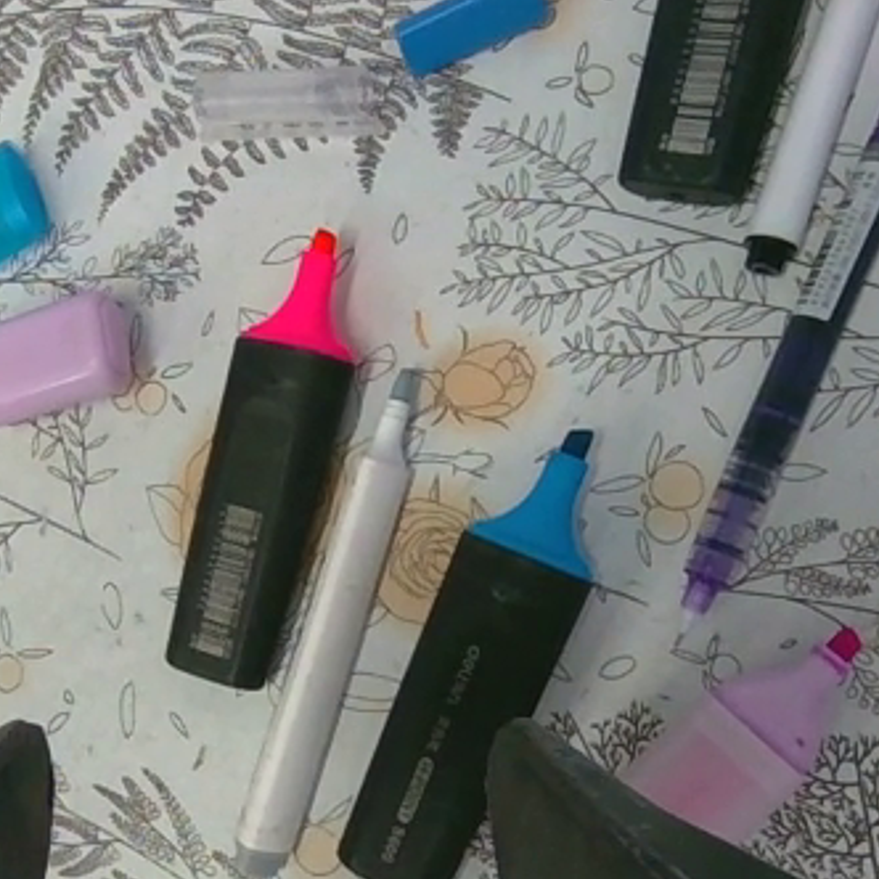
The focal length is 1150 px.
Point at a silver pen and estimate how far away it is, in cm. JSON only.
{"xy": [332, 634], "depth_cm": 24.1}
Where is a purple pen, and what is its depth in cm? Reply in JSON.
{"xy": [822, 329], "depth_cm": 20.9}
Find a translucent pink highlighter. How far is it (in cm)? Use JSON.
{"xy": [729, 753], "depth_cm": 20.4}
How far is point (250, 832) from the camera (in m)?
0.244
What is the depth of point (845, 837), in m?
0.212
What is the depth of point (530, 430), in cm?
23.6
